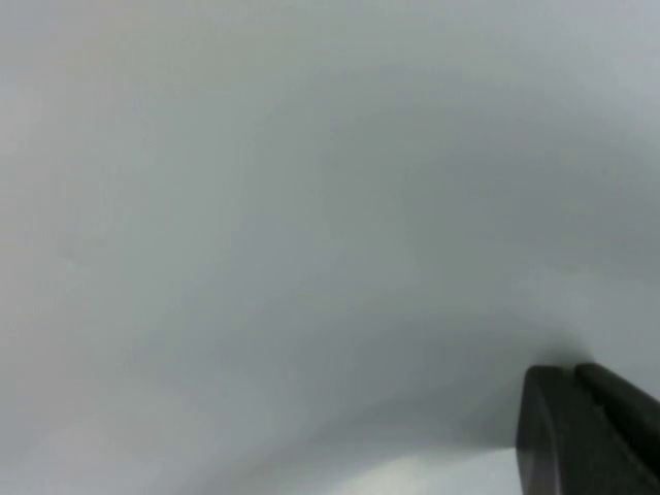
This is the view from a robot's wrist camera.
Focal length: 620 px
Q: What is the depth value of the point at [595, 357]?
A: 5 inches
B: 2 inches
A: A
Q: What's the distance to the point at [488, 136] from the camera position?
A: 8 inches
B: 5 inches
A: B
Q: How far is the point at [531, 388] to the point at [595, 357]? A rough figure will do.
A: 1 inch
